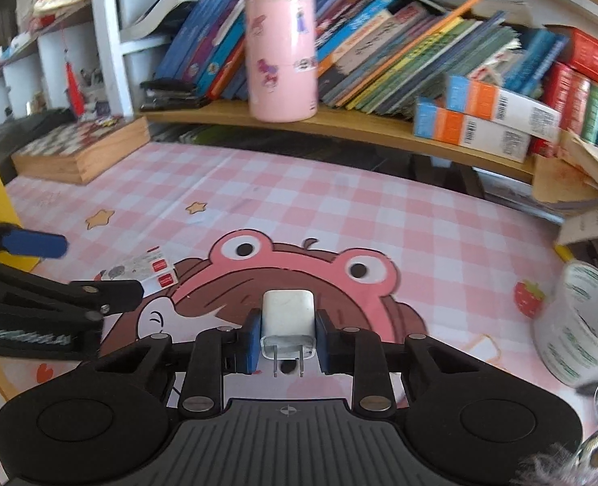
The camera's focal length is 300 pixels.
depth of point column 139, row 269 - 19 centimetres
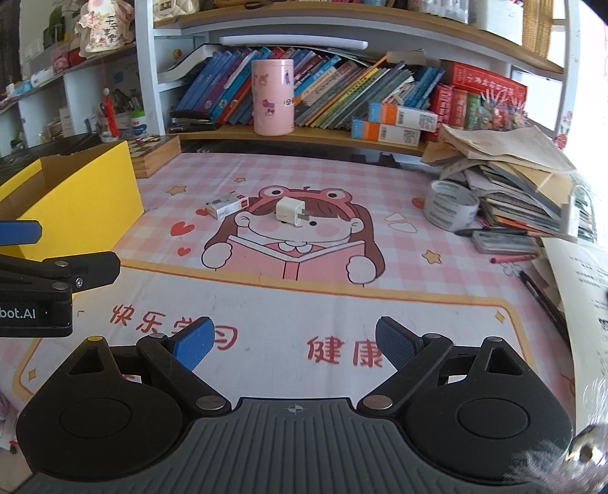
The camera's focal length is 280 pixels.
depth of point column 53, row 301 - 8 centimetres
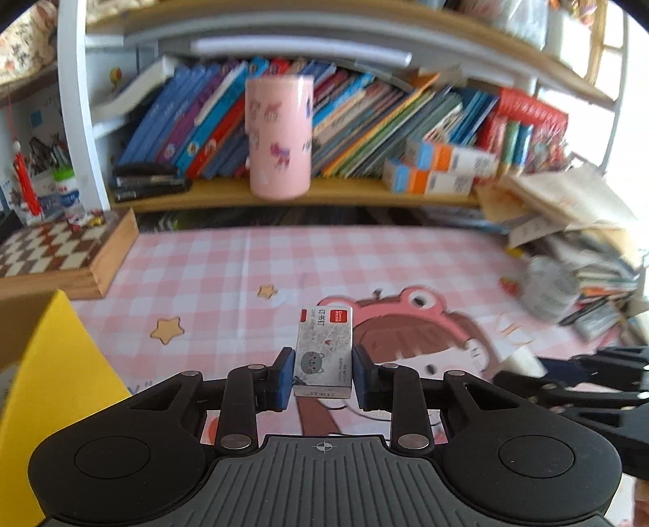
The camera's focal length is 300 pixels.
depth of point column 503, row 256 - 40 centimetres
